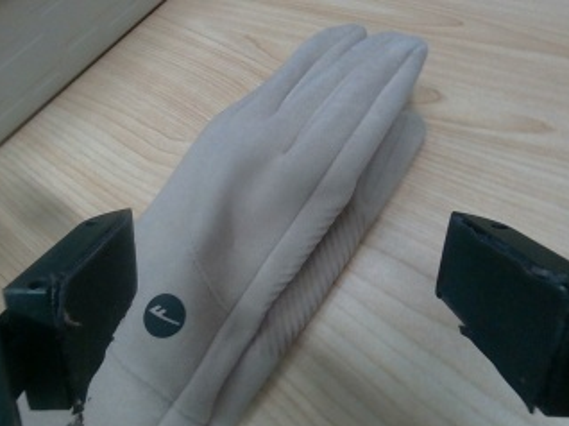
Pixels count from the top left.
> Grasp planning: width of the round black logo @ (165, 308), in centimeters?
1.4 centimeters
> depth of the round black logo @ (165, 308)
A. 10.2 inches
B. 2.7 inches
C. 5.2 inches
C
